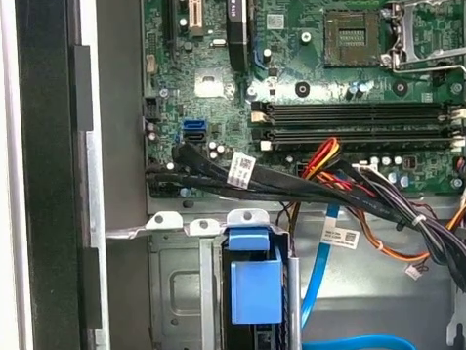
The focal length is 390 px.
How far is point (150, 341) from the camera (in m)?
0.303
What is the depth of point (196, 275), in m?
0.314
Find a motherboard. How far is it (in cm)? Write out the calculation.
Position in the image: (264, 74)
Edge pixels: (145, 92), (464, 92)
Apparent size = 464 - 145 = 319 px
Actual size ≈ 24.3 cm
Distance from the camera = focal length · actual size / apparent size = 390 · 24.3 / 319 = 29.7 cm
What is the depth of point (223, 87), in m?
0.293
